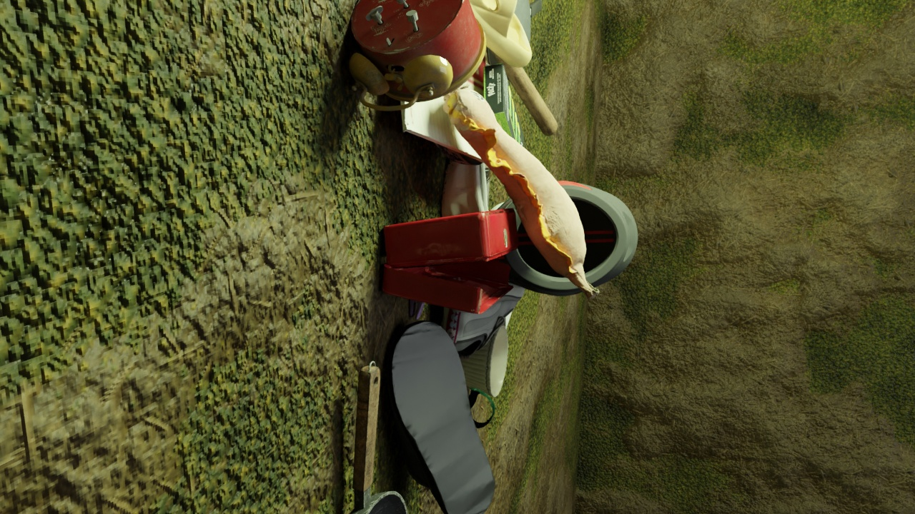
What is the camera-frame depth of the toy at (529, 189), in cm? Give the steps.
Opposite edges: (460, 86), (597, 291)
Real size across the line of sight ≈ 28.7 cm
Apparent size = sqrt((597 - 460)^2 + (291 - 86)^2) = 247 px
Focal length ≈ 660 px
Distance from the camera = focal length * real size / apparent size = 660 * 28.7 / 247 = 76.7 cm
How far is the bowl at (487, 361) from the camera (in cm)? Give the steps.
Opposite edges: (501, 324), (493, 397)
Real size across the line of sight ≈ 11.8 cm
Apparent size = sqrt((501 - 493)^2 + (397 - 324)^2) = 73 px
Distance from the camera = focal length * real size / apparent size = 660 * 11.8 / 73 = 106.7 cm
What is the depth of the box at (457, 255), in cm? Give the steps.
Opposite edges: (384, 244), (517, 244)
Real size across the line of sight ≈ 15.6 cm
Apparent size = 517 - 384 = 133 px
Distance from the camera = focal length * real size / apparent size = 660 * 15.6 / 133 = 77.4 cm
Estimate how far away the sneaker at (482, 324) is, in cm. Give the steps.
Opposite edges: (445, 322), (524, 292)
Real size across the line of sight ≈ 12.8 cm
Apparent size = sqrt((524 - 445)^2 + (322 - 292)^2) = 85 px
Distance from the camera = focal length * real size / apparent size = 660 * 12.8 / 85 = 99.4 cm
